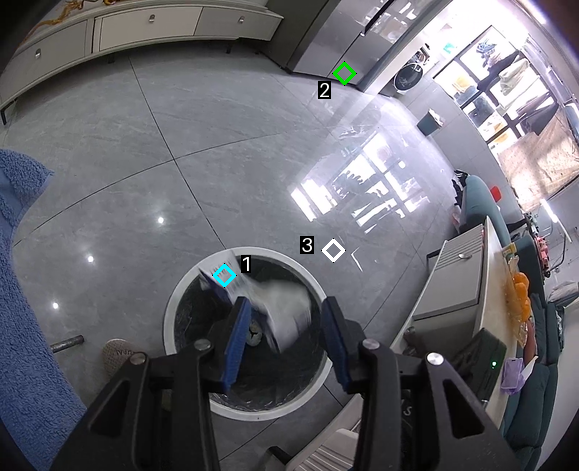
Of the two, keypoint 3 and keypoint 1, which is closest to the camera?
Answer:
keypoint 1
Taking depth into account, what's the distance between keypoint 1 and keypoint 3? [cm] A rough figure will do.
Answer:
53
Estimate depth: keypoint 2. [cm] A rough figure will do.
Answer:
142
